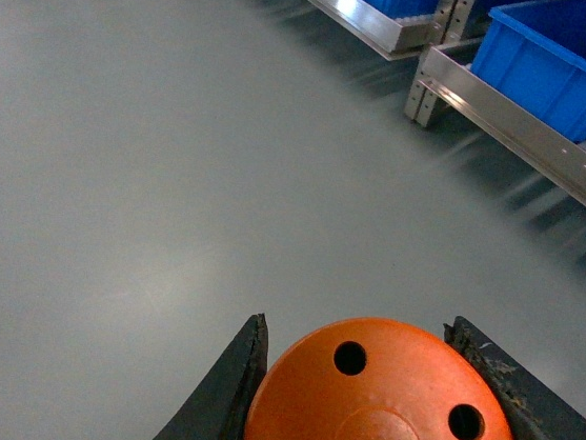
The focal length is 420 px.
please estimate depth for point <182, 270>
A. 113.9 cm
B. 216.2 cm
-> A
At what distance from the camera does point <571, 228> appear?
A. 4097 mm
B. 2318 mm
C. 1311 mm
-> C
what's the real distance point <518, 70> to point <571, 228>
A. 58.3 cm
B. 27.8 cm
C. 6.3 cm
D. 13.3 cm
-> A
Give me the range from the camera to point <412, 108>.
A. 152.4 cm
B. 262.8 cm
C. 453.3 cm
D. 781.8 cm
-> A
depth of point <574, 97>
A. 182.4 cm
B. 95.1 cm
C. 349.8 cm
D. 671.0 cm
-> B
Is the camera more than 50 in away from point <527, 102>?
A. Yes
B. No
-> B
